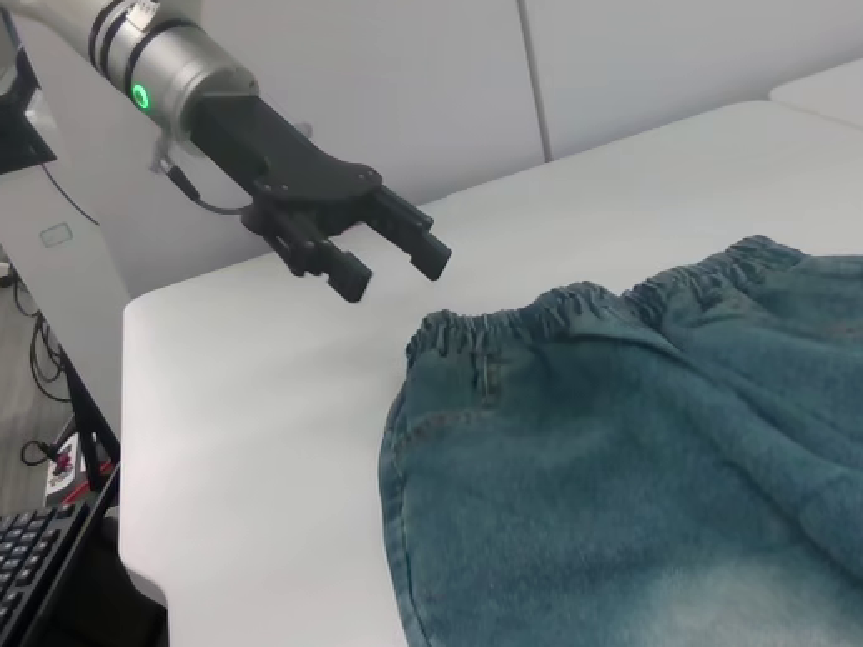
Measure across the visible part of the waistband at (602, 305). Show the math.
Real size ≈ 24.2 cm
Endpoints: (408, 352), (805, 257)
Apparent size = sqrt((805 - 408)^2 + (352 - 257)^2) = 408 px
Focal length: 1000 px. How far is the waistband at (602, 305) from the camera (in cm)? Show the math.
Depth = focal length * real size / apparent size = 1000 * 24.2 / 408 = 59.3 cm
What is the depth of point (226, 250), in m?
0.90
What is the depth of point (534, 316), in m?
0.61
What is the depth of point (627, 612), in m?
0.41
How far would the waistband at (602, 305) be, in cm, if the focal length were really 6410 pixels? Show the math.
Depth = focal length * real size / apparent size = 6410 * 24.2 / 408 = 380.2 cm
